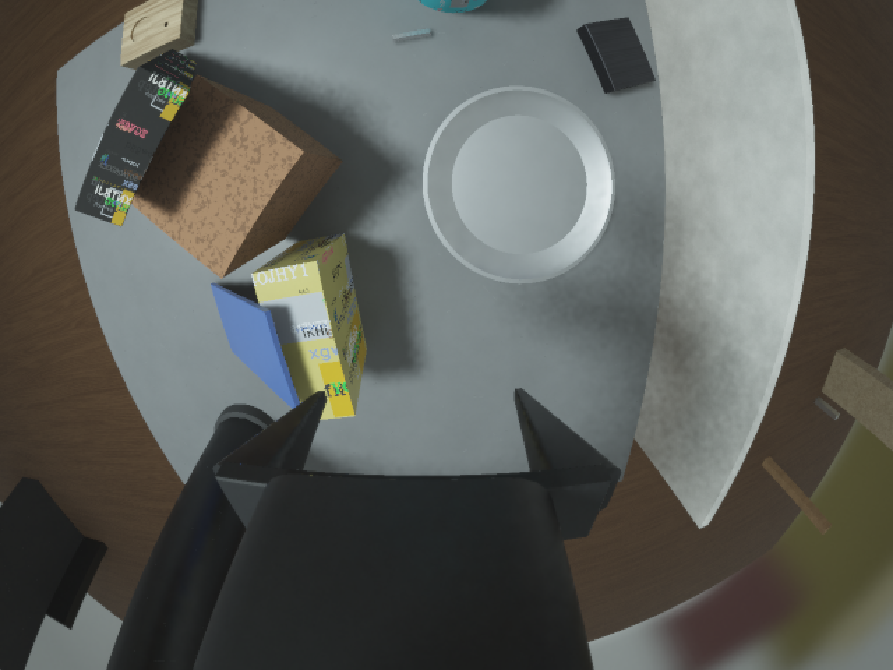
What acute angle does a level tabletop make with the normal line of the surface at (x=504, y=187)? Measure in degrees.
90

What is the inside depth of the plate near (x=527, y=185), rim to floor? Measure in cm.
1.1

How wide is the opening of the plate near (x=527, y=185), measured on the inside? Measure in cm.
18.4

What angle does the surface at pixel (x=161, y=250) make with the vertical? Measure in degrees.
90

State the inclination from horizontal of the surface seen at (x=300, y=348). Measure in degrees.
0

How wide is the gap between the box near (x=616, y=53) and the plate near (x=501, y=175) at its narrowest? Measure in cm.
4.2

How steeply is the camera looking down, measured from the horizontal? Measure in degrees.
64

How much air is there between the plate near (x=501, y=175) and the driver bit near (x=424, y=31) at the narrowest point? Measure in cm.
7.4

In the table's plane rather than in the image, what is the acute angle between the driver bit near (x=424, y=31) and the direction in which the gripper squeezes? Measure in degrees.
11

